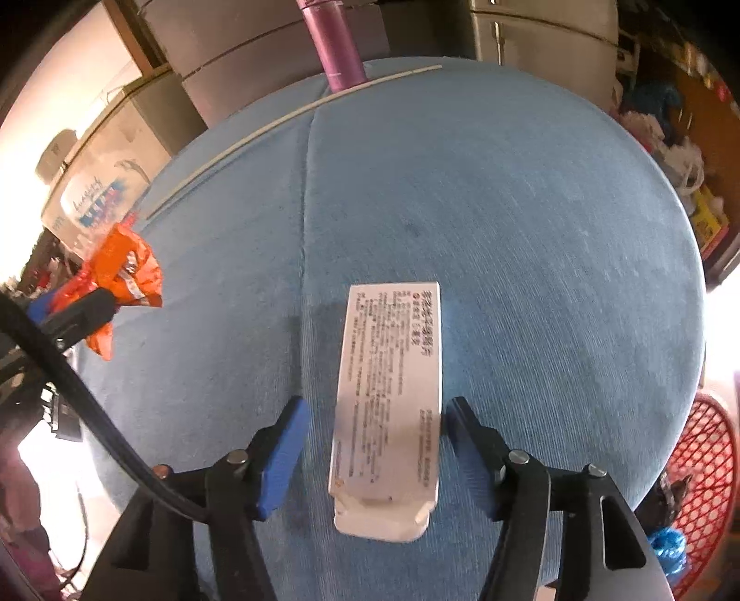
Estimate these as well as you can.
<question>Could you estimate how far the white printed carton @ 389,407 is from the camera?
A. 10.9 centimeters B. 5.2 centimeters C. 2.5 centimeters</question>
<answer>A.</answer>
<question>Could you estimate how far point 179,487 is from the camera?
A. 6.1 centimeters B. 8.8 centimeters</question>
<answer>A.</answer>
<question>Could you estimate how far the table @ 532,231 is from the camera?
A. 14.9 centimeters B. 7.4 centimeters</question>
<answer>A.</answer>
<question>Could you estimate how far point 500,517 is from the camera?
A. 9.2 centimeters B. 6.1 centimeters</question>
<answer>B.</answer>
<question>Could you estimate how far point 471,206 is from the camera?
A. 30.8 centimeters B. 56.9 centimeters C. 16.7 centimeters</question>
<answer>C.</answer>
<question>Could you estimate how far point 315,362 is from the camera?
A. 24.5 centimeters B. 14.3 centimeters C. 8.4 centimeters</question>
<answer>B.</answer>
